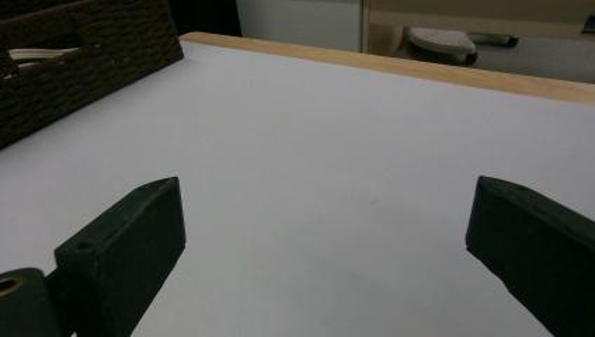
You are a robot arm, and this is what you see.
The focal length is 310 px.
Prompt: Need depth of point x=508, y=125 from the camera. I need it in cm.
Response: 30.0 cm.

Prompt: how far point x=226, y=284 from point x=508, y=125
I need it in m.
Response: 0.299 m.

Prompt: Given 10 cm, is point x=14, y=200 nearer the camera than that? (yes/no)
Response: No.

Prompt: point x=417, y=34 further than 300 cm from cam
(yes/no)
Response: No.

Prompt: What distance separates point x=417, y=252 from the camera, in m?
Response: 0.211 m.

